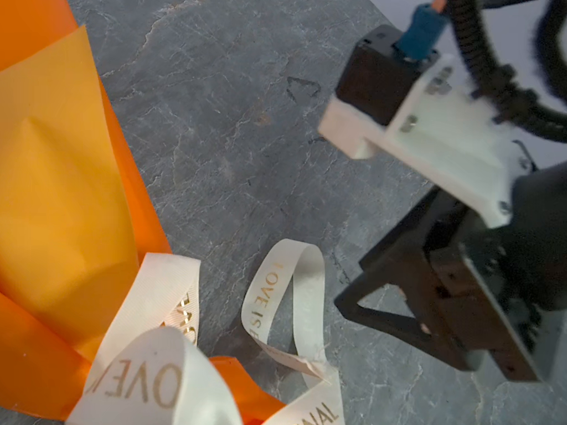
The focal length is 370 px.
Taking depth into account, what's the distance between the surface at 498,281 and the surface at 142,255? 0.156 m.
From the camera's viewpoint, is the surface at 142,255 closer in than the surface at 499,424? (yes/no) Yes.
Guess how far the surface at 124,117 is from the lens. 0.303 m.
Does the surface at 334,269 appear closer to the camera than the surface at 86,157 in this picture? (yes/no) No.
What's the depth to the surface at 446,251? 0.170 m.
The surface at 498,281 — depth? 0.174 m.
